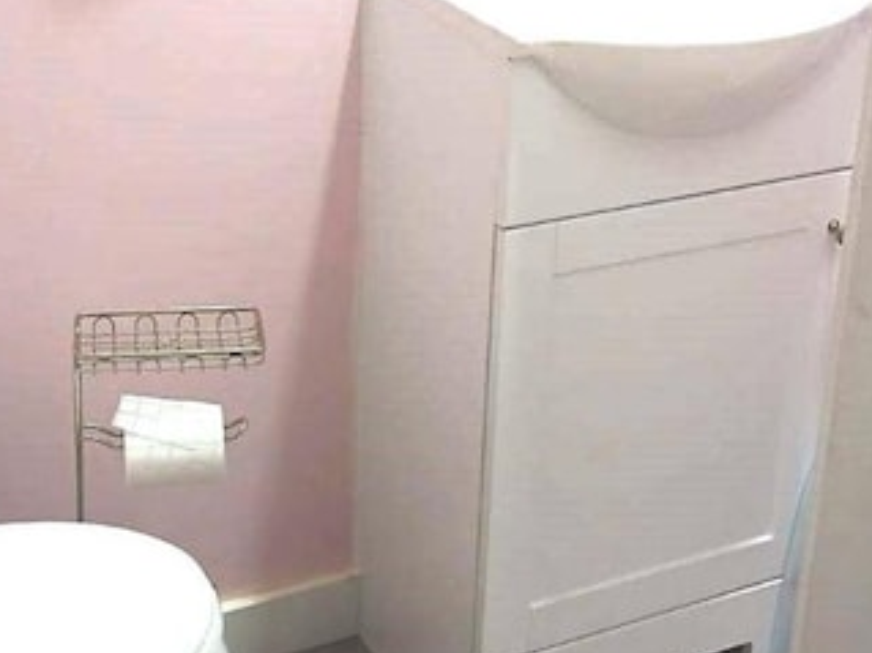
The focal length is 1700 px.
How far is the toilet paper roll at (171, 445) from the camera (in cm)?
186.4
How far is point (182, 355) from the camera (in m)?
2.062
